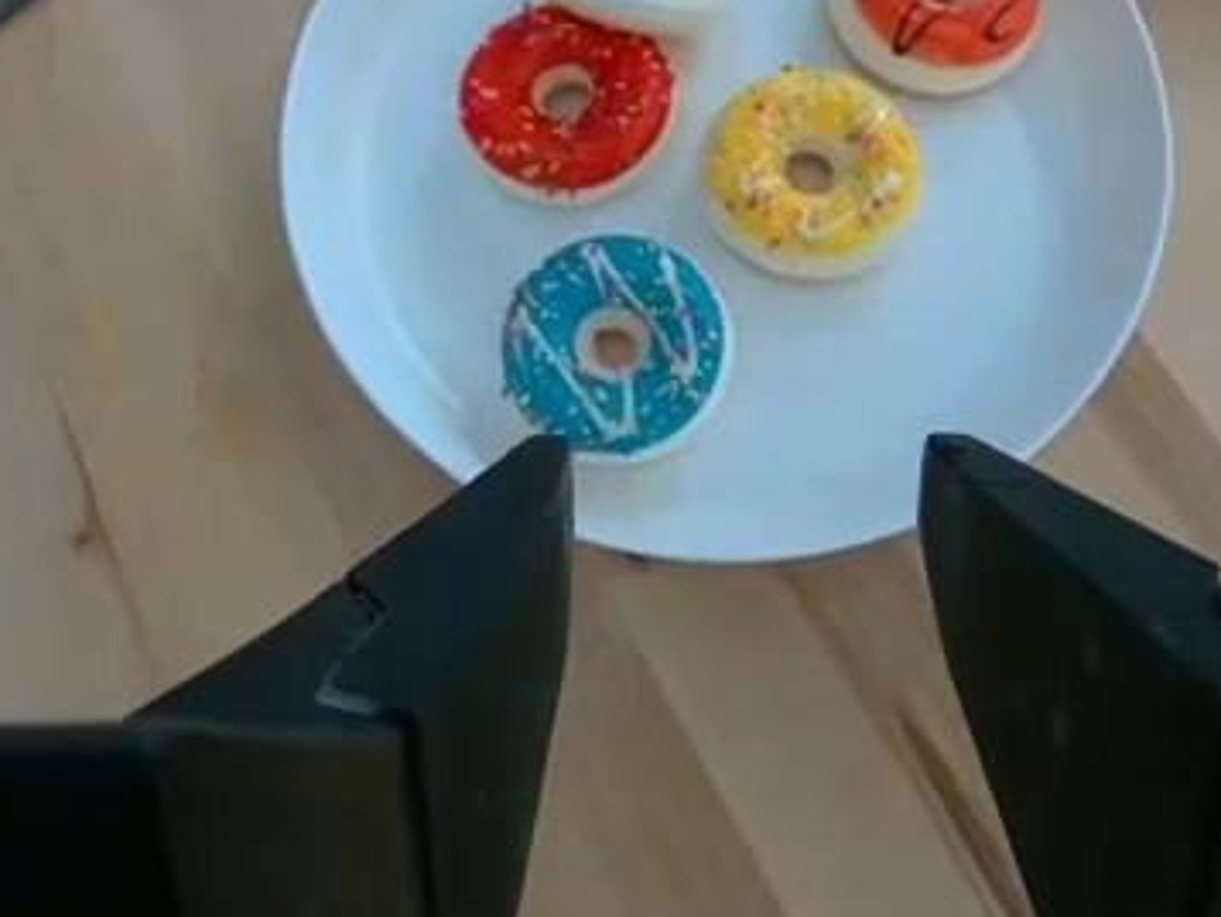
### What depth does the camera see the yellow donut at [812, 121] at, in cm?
roughly 24.8 centimeters

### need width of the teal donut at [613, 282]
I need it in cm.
roughly 4.7 centimeters

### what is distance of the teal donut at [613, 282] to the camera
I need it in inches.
roughly 9.3 inches

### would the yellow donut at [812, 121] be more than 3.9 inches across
no

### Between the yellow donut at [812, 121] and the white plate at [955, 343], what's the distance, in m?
roughly 0.059 meters

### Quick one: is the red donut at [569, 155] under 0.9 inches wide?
no

